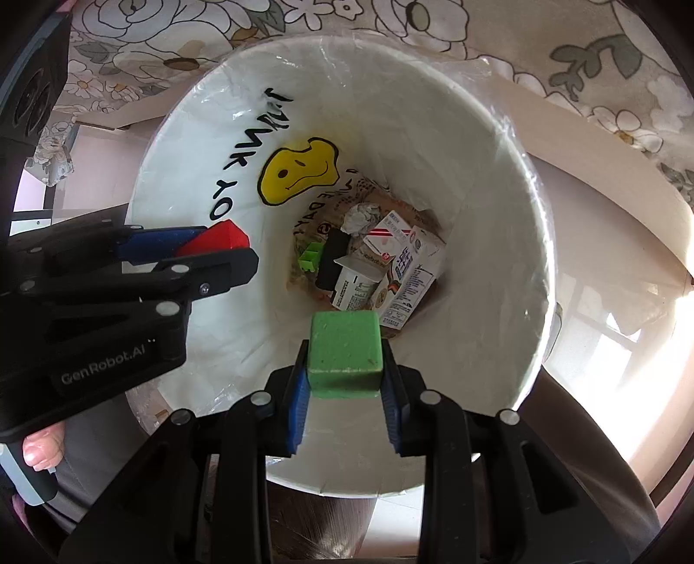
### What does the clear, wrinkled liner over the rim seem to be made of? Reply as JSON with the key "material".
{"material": "plastic"}

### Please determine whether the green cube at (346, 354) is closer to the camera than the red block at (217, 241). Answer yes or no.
Yes

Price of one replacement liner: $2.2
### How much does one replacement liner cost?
$2.2

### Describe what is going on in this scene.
Two black grippers are held over a round white bin with a plastic liner, and each has a block in its jaws. Some rubbish, including small printed boxes and crumpled wrapping, lies at the bottom. Floral fabric and a pale floor can be seen around the bin.

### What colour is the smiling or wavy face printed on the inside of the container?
Yellow, with black lines

